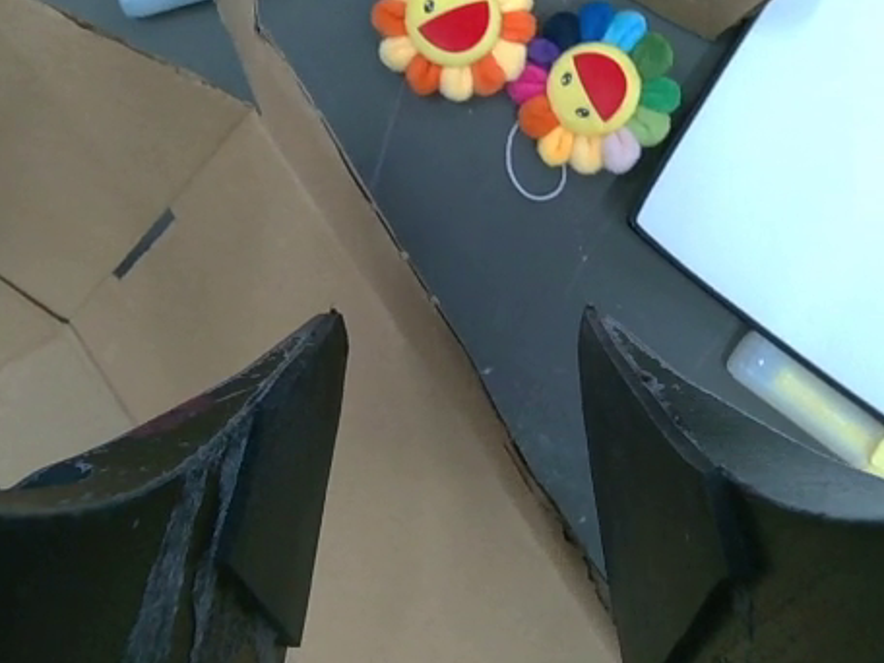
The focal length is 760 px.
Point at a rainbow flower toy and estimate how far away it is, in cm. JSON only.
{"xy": [594, 95], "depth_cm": 32.2}
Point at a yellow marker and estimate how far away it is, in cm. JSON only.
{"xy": [850, 433], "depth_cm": 33.7}
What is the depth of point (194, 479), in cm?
7.3
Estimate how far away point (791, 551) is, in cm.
5.2
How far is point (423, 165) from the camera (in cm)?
32.9
